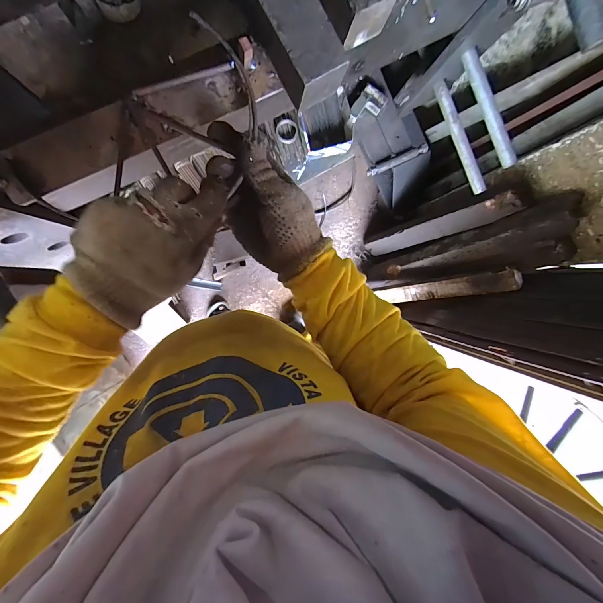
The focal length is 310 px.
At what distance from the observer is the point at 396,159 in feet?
2.981

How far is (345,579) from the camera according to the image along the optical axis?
0.126 meters

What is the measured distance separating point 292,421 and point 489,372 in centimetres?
129.7

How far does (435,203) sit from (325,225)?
42.5 centimetres

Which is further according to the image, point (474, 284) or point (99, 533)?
point (474, 284)

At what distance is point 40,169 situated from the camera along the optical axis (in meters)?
0.285

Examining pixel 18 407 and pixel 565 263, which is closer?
pixel 18 407

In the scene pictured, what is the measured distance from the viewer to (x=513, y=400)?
1106mm

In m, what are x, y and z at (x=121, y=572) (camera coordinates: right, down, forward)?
(-0.074, 0.112, 0.128)

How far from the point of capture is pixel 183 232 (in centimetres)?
24.0

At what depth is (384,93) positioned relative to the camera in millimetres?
901

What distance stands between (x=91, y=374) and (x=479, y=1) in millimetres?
702

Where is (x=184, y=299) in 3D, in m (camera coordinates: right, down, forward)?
(-0.466, -0.009, 1.240)

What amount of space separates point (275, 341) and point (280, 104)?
0.764m

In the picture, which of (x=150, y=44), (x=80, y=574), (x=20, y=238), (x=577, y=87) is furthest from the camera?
(x=150, y=44)

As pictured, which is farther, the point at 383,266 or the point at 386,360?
the point at 383,266

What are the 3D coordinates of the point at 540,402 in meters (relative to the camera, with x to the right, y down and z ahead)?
(0.787, 0.334, 1.023)

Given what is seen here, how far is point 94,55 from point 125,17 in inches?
6.85

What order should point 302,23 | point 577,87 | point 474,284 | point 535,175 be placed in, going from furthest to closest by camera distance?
point 474,284 > point 535,175 > point 577,87 > point 302,23

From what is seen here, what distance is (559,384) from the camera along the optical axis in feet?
1.769

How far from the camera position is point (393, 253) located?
3.897 feet

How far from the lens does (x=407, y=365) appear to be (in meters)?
0.308

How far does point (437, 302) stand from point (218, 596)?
3.473 feet
